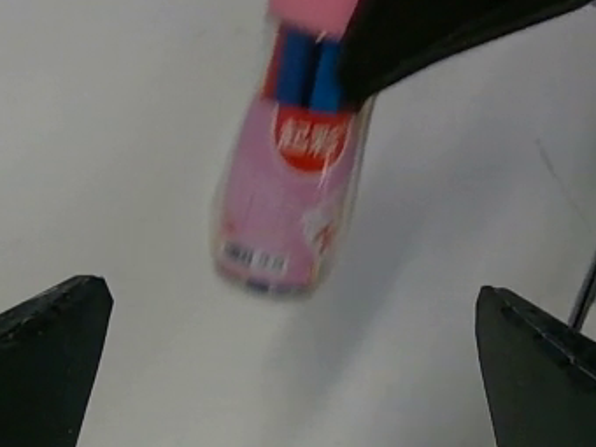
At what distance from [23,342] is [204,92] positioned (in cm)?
49.8

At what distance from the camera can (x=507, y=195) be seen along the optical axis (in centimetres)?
58.2

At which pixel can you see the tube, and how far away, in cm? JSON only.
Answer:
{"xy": [295, 172], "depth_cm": 22.2}

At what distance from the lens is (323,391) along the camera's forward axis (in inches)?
18.68

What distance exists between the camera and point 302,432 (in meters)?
0.459

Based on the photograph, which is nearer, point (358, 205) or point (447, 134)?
point (358, 205)

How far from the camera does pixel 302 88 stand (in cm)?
21.3

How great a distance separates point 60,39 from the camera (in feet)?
1.962

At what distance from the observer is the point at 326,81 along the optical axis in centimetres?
21.0

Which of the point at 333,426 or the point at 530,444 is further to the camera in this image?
the point at 333,426

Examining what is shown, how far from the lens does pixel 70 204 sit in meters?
0.519

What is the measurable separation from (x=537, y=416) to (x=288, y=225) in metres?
0.131

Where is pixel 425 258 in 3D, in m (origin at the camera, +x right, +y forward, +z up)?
(0.100, 0.540, -0.027)

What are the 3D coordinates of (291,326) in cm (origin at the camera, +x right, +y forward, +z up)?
(-0.4, 49.5, -7.4)

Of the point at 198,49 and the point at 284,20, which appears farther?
the point at 198,49

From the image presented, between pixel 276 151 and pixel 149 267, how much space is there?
30.3 cm

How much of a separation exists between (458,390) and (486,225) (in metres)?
0.145

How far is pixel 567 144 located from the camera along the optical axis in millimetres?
621
